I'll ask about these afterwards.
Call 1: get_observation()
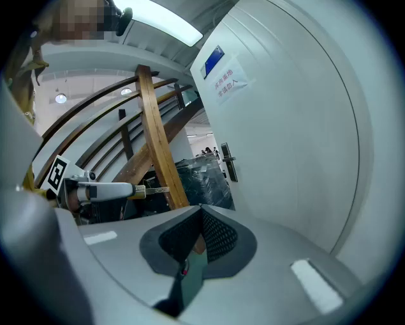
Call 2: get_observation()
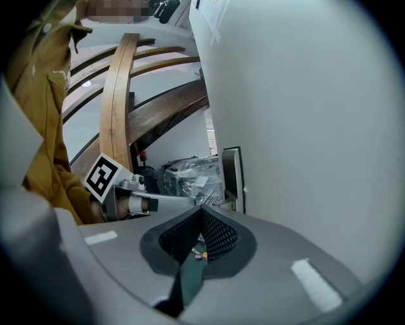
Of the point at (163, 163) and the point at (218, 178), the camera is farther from the point at (163, 163).
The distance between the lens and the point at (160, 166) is 188 centimetres.
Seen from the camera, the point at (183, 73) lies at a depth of 205 centimetres.
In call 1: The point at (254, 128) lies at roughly 53 centimetres from the camera.
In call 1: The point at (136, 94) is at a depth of 77 centimetres.
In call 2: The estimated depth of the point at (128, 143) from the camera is 54 centimetres.
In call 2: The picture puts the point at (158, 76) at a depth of 172 centimetres.
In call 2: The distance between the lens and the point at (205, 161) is 95 centimetres.
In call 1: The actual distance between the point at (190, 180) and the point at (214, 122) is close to 94 centimetres.
